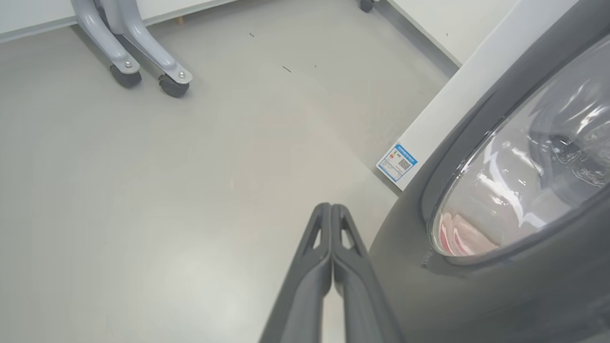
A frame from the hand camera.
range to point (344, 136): 0.74 meters
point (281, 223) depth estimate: 0.60 meters
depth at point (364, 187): 0.70 meters
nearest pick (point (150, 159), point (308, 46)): point (150, 159)
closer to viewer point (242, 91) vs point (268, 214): point (268, 214)
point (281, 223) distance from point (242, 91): 0.34 meters
